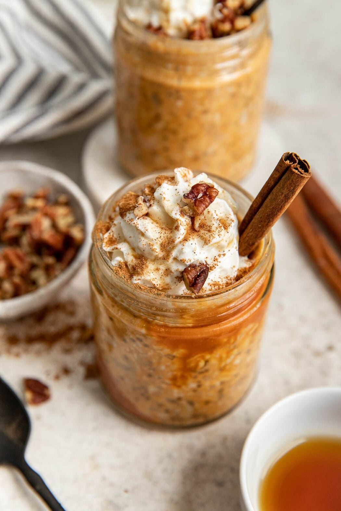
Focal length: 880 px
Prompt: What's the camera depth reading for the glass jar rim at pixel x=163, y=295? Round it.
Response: 0.36 meters.

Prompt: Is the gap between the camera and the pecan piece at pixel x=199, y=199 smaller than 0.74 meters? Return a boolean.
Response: True

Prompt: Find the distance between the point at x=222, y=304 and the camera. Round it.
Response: 0.37 meters.

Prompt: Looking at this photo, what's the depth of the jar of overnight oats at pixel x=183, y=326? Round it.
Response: 0.37 meters.

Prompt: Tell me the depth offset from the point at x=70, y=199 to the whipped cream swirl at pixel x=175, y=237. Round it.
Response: -0.14 meters.

